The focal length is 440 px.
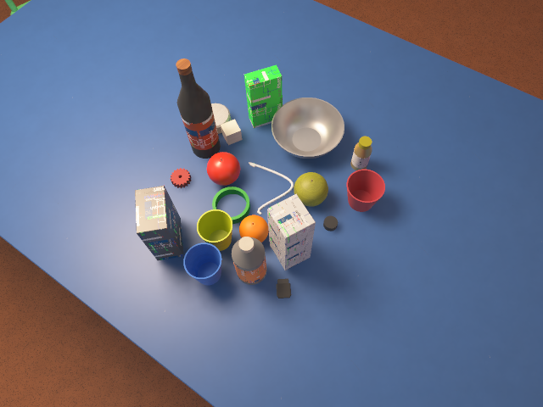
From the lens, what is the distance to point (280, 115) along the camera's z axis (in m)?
1.152

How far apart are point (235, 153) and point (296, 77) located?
12.20 inches

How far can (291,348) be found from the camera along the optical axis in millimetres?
929

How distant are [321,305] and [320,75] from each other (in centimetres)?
67.7

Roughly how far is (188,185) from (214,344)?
404mm

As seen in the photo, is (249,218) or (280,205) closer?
(280,205)

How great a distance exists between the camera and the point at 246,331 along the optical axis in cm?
94.6

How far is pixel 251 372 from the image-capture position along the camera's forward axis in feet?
2.981

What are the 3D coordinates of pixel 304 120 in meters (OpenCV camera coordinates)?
(0.089, -0.225, 1.186)

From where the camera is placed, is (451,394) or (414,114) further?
(414,114)

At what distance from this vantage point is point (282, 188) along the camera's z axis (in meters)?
1.105

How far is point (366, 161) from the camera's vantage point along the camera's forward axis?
108.4cm

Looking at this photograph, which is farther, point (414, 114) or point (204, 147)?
point (414, 114)

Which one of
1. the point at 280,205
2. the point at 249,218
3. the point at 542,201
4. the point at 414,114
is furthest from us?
the point at 414,114

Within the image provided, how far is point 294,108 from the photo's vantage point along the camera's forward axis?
3.838 ft

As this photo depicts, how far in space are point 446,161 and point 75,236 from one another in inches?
37.47

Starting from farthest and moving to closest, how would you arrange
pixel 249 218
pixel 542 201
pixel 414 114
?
pixel 414 114, pixel 542 201, pixel 249 218

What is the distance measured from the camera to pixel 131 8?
142.4cm

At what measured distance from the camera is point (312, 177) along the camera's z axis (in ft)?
3.378

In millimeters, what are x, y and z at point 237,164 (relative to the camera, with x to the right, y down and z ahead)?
(-84, -95, 1070)

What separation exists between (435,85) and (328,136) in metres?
0.365

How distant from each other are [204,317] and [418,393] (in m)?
0.474

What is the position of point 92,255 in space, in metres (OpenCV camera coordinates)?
(-0.425, 0.124, 1.036)
